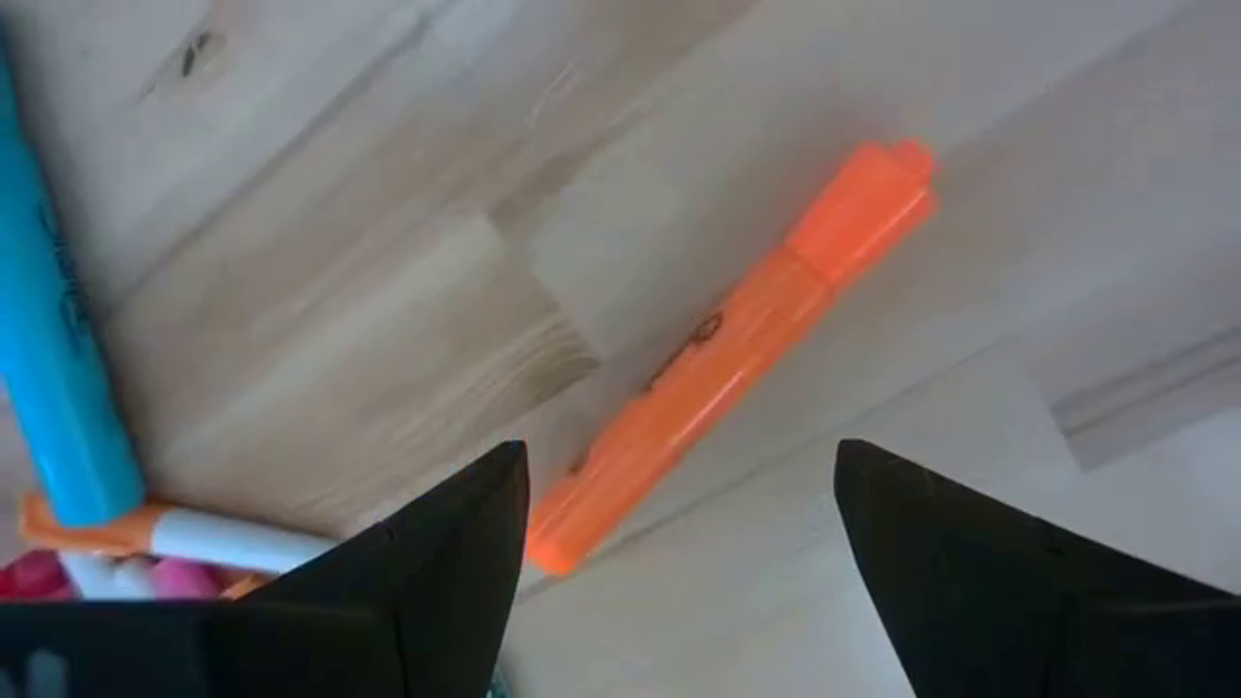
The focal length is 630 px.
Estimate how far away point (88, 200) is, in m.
0.143
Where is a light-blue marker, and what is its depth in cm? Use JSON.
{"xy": [53, 371], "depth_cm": 14.4}
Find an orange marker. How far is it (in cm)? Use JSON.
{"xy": [877, 202], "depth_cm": 11.3}
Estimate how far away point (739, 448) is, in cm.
15.5
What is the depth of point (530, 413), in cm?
15.6
